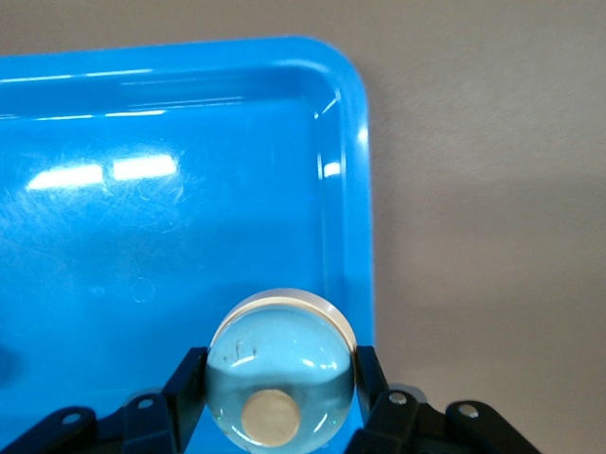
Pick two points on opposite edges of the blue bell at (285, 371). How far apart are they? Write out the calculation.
True size ≈ 5.6 cm
Edge pixels: (205, 371), (355, 371)
Size in pixels = 355 - 205 = 150 px
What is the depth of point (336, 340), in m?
0.136
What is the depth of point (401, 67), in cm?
20.5
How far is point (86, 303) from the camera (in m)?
0.227
